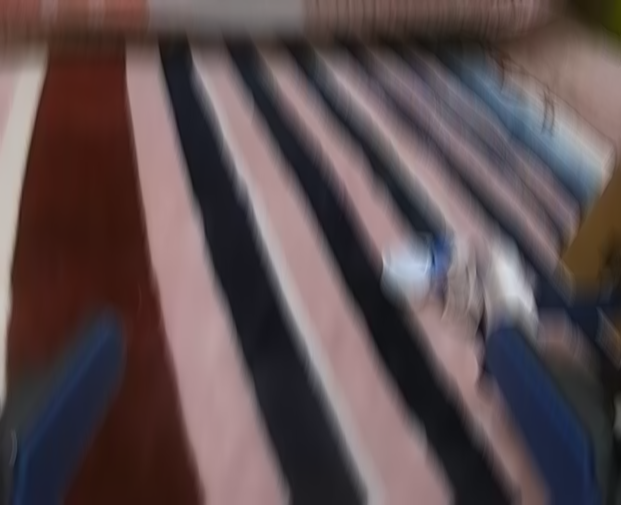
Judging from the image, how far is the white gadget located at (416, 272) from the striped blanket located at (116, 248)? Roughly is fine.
approx 166 mm
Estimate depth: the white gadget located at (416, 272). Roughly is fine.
278 mm from the camera.
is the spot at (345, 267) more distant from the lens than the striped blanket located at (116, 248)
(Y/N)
Y.
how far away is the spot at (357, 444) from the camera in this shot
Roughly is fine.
Its depth is about 207 mm.
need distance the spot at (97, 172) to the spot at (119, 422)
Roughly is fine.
Just about 166 mm.
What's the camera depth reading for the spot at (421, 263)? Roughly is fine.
285 mm from the camera.
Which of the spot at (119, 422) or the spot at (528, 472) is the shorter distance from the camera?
The spot at (119, 422) is closer to the camera.
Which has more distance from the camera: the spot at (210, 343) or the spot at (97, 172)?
I think the spot at (97, 172).
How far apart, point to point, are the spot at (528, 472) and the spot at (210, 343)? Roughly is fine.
roughly 171 mm
